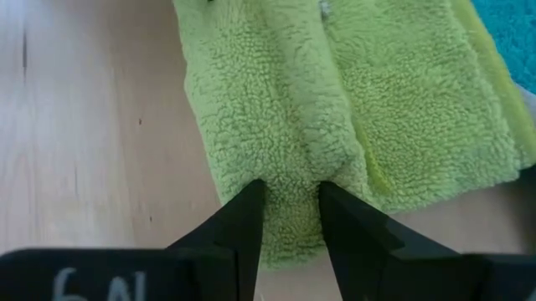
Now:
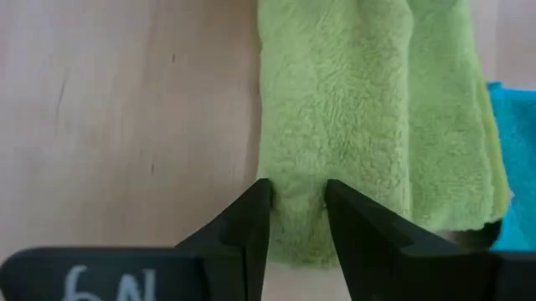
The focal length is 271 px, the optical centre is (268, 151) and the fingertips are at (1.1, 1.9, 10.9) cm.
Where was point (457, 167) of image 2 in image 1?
[452, 109]
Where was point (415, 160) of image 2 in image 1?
[400, 116]
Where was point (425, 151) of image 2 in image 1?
[406, 102]
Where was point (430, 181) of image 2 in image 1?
[422, 136]
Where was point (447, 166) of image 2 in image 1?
[439, 112]
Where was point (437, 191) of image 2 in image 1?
[433, 146]
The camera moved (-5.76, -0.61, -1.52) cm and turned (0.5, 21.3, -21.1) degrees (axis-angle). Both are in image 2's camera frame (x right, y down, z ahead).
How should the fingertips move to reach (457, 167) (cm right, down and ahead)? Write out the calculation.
Same point in image 1: (452, 109)
Lens distortion: small
Without the rotation = (452, 109) rotated by (-0.5, -21.3, 21.1) degrees = (333, 159)
Shift in x = 333 - 457 = -124 px
Pixels from centre = 333 - 268 = 65 px
Depth = (focal length · move right - pixels from centre · move ahead) / shift = (271 · (-5.76) - 65 · (-1.52)) / (-124) = (-1560.96 - (-98.8)) / (-124) = -1462.16 / (-124) = 11.8 cm
Right of the camera = (x - centre x) · depth / focal length = (457 - 268) · 11.8 / 271 = 8.2 cm
Down from the camera = (y - centre y) · depth / focal length = (167 - 151) · 11.8 / 271 = 0.7 cm
Offset = (right, down, depth) - fingertips = (8.2, 0.7, 11.8) - (1.1, 1.9, 10.9) = (7.1, -1.2, 0.9) cm
Would the fingertips close on that exact spot? no
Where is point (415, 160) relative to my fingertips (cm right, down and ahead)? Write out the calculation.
Same point in image 1: (400, 116)
Lens distortion: small
Without the rotation = (400, 116) rotated by (-0.5, -21.3, 21.1) degrees = (295, 149)
Shift in x = 295 - 415 = -120 px
Pixels from centre = 295 - 268 = 27 px
Depth = (focal length · move right - pixels from centre · move ahead) / shift = (271 · (-5.76) - 27 · (-1.52)) / (-120) = (-1560.96 - (-41.04)) / (-120) = -1519.92 / (-120) = 12.7 cm
Right of the camera = (x - centre x) · depth / focal length = (415 - 268) · 12.7 / 271 = 6.9 cm
Down from the camera = (y - centre y) · depth / focal length = (160 - 151) · 12.7 / 271 = 0.4 cm
Offset = (right, down, depth) - fingertips = (6.9, 0.4, 12.7) - (1.1, 1.9, 10.9) = (5.8, -1.5, 1.8) cm
Would the fingertips close on that exact spot? no
